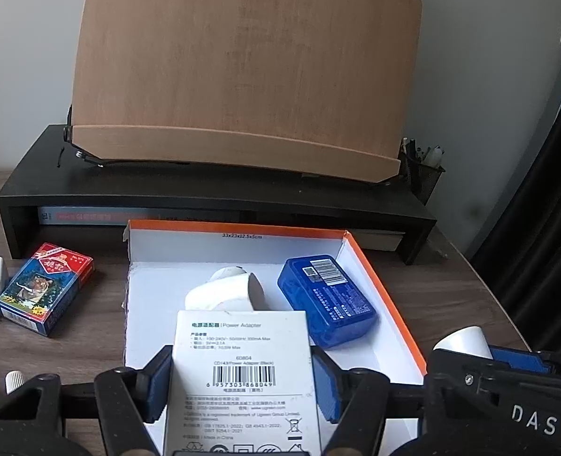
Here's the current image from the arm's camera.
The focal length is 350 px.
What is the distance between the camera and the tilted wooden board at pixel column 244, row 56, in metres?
0.338 metres.
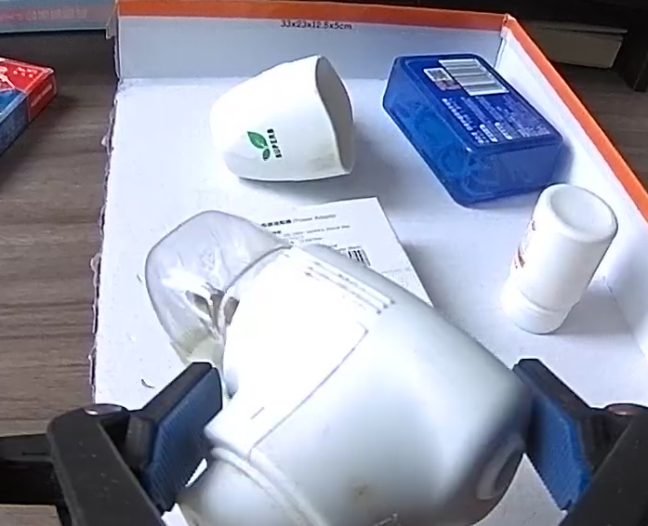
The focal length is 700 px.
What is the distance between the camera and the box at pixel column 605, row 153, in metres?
0.301 metres.
